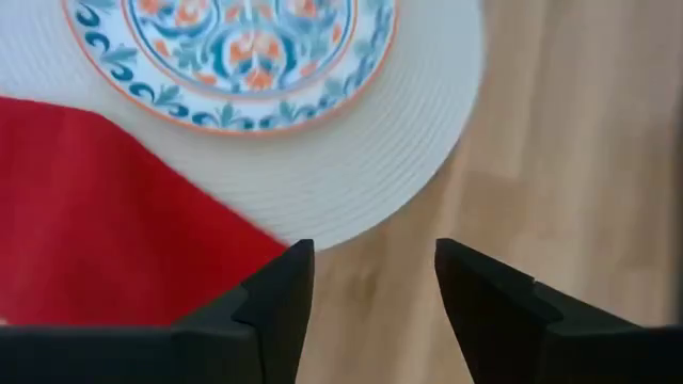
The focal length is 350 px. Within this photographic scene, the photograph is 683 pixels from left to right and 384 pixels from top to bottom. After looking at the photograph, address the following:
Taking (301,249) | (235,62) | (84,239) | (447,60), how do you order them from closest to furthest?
(301,249)
(84,239)
(235,62)
(447,60)

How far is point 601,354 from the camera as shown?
0.153 feet

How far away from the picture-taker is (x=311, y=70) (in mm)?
226

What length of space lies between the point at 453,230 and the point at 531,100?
0.123m

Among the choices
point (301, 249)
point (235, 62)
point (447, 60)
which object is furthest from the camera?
point (447, 60)

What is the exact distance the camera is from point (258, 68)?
0.222m

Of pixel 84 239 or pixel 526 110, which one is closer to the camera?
pixel 84 239

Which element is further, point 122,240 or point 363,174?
point 363,174

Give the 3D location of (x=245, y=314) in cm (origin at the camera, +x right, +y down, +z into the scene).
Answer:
(-1.7, 2.1, 6.0)

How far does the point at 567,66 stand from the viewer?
0.275 metres

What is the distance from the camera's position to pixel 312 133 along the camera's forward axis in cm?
22.7

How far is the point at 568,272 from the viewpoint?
0.247 meters

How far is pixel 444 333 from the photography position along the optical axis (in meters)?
0.225

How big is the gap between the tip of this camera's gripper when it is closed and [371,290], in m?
0.119

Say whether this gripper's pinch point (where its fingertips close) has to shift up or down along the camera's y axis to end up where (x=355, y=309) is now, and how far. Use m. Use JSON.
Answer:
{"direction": "down", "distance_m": 0.053}

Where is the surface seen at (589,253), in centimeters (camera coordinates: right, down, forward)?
(18.1, 4.2, 25.2)

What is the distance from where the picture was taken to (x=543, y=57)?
272mm

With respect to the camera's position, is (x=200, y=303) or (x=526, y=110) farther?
(x=526, y=110)

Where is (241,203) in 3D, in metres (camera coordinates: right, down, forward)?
(-0.063, 0.005, 0.212)

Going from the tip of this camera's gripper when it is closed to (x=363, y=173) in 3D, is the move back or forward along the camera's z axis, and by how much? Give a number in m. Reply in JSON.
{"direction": "forward", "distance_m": 0.119}

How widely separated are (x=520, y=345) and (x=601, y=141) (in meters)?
0.275

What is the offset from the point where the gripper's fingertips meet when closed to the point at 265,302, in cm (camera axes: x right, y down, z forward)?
(-2.5, 0.1, -4.5)

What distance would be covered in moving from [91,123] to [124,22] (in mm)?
66

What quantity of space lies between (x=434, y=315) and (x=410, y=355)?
0.030 m

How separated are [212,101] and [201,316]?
0.178m

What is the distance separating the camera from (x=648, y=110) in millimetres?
281
